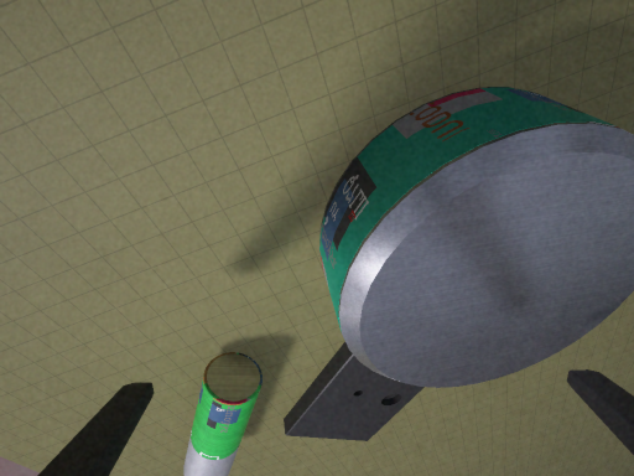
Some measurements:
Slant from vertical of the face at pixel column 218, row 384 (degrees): 0
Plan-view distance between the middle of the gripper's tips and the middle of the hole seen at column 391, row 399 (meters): 0.077
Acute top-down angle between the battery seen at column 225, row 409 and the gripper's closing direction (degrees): 71
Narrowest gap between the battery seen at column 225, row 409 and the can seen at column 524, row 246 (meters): 0.042
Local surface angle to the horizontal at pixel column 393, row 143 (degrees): 90
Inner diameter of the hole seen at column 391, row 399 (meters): 0.010
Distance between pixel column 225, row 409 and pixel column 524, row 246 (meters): 0.105
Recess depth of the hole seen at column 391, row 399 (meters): 0.003
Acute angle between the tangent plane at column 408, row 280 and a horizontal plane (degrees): 0
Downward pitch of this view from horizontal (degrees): 52
